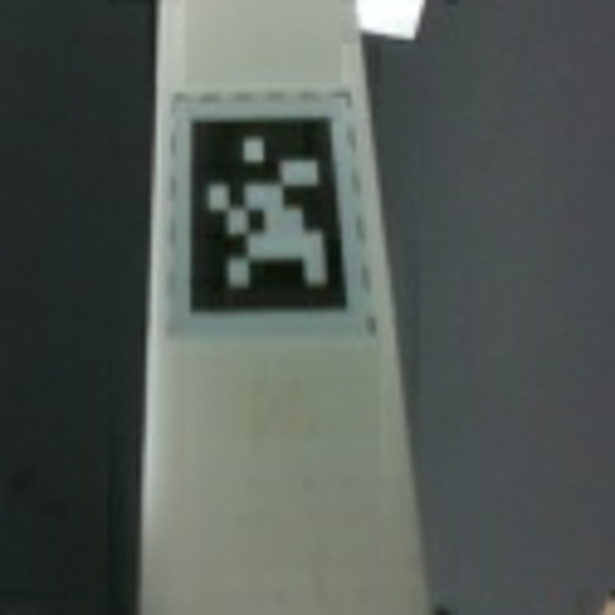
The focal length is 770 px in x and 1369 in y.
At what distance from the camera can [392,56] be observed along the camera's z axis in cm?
23.9

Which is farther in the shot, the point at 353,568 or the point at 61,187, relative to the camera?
the point at 61,187

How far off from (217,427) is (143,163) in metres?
0.167

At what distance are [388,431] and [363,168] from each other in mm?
21

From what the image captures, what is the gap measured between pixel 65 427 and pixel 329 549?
0.732 ft

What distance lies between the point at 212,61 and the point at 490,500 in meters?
0.256

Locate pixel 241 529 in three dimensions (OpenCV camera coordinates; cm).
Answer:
(-0.7, 1.3, 7.8)

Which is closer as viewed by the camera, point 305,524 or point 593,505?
point 305,524

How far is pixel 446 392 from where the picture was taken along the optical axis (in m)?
0.302

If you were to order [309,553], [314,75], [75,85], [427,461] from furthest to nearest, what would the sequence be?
[427,461] > [75,85] > [314,75] > [309,553]

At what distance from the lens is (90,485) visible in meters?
0.296

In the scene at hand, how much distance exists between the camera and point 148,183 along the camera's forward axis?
0.243m

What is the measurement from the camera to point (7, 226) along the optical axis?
9.51 inches

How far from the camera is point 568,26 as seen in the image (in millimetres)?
244

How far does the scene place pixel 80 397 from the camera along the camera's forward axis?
0.906ft

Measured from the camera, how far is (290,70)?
0.100 metres

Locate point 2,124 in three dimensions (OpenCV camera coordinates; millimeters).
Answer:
(-93, -31, 227)

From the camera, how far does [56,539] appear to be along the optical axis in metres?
0.306

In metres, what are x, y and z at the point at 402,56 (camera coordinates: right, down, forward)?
(0.029, -0.043, 0.239)

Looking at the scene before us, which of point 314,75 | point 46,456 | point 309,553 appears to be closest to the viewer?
point 309,553

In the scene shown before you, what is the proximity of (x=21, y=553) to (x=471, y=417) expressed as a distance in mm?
183

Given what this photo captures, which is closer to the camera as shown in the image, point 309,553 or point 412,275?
point 309,553

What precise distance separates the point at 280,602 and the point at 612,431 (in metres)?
0.278
